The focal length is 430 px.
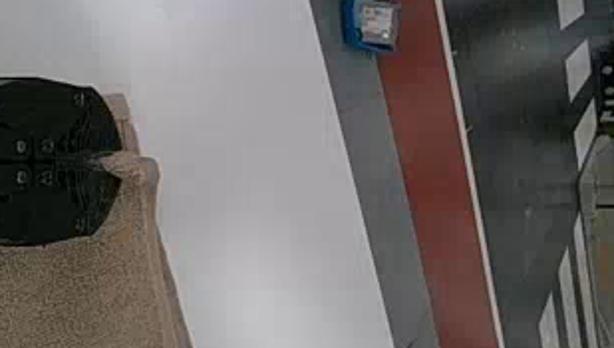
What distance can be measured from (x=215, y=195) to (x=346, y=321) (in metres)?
0.201

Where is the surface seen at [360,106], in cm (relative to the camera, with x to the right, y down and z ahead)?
(24.0, -31.0, 199.0)

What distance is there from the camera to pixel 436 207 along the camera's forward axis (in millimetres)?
2572

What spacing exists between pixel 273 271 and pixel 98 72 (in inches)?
7.79

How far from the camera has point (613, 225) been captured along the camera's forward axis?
296.68 inches

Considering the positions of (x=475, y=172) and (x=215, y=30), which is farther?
(x=475, y=172)

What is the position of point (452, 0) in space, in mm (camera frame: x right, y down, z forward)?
(957, -1152, 2917)

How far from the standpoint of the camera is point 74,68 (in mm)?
227

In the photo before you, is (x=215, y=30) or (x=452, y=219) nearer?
(x=215, y=30)

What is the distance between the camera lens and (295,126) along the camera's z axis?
14.57 inches

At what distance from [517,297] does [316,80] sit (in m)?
3.866

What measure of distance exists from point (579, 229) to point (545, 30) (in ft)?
8.419

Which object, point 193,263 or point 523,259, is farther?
point 523,259

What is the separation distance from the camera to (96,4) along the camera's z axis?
23.8 cm

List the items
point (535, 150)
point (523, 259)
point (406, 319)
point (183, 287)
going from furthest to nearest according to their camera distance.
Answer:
point (535, 150) → point (523, 259) → point (406, 319) → point (183, 287)

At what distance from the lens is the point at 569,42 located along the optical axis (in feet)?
19.594

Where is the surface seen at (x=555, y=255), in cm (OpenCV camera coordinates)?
(257.6, 84.8, 475.3)

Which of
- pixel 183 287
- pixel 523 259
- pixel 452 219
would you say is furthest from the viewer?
pixel 523 259

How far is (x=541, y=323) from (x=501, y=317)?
3.772 feet

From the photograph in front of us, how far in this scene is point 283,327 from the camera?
35.3cm

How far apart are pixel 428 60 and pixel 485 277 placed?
158.7cm

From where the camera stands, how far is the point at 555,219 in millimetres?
4848

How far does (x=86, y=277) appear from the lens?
0.718 feet
